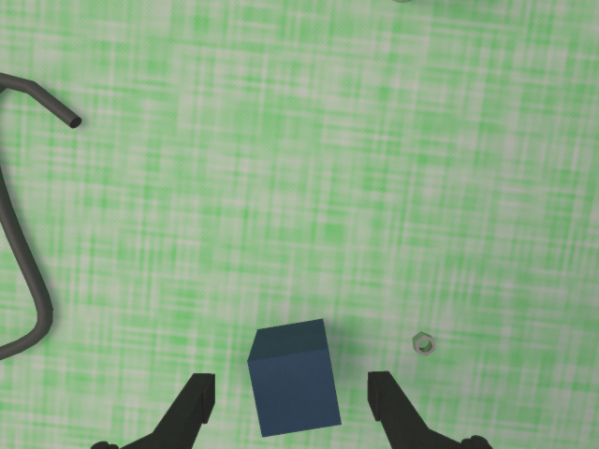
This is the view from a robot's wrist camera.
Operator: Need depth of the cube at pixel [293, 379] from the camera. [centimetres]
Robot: 14.1
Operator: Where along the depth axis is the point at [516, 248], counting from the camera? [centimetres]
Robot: 17.0
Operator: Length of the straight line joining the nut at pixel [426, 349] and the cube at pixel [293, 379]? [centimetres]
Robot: 7.4
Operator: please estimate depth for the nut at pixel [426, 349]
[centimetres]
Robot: 17.2
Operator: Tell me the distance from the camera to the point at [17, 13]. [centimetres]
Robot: 16.1
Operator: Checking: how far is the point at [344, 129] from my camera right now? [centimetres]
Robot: 16.5
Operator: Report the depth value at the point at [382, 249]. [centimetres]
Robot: 17.0
